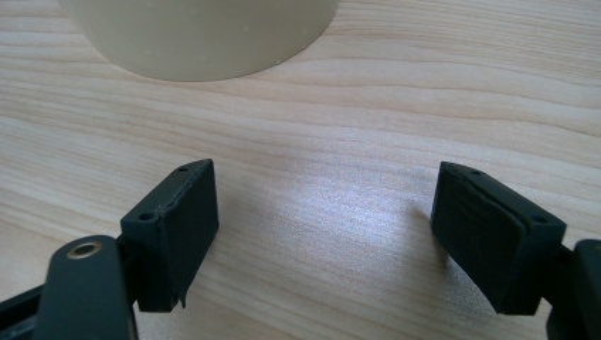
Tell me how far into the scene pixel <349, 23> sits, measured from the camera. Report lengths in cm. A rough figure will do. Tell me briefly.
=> 15 centimeters or so.
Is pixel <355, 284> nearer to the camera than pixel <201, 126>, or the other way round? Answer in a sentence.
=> Pixel <355, 284> is nearer.
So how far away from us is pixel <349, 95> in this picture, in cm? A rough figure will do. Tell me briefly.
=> Somewhere near 13 centimeters.
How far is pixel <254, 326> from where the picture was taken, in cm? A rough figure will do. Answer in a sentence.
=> I'd estimate 9 centimeters.
